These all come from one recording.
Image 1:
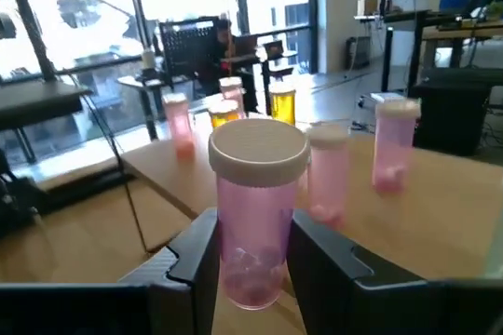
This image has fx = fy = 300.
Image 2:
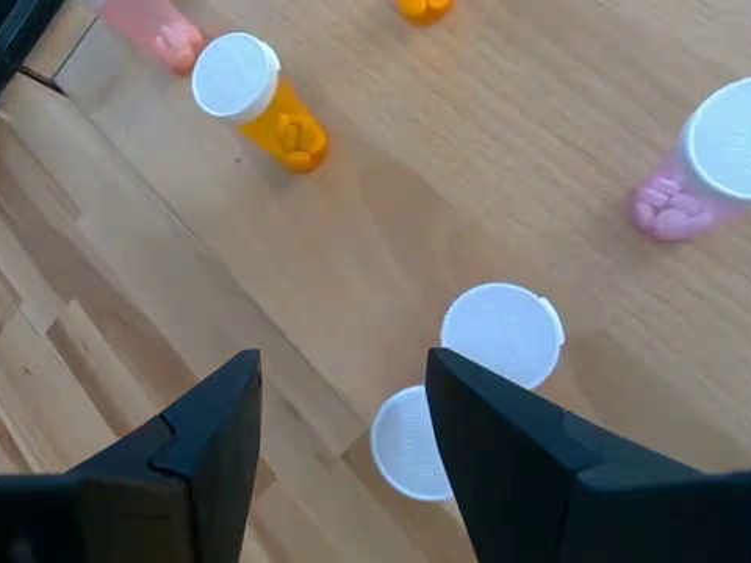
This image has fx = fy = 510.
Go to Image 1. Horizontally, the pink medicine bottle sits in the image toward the right.
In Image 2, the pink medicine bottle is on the right.
